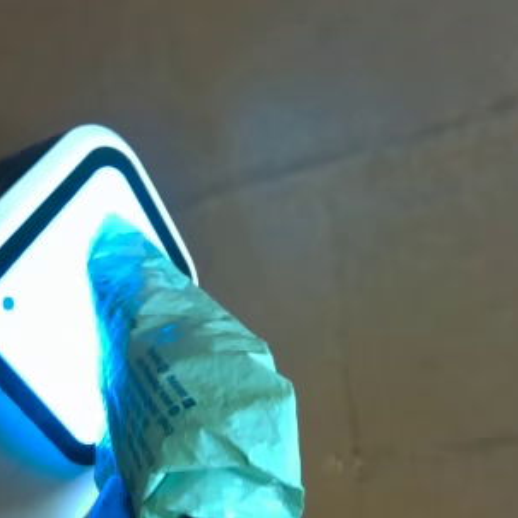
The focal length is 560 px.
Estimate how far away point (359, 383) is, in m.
0.255
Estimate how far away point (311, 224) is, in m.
0.231
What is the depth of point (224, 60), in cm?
21.5
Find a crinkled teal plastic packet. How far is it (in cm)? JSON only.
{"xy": [202, 443], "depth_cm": 8.4}
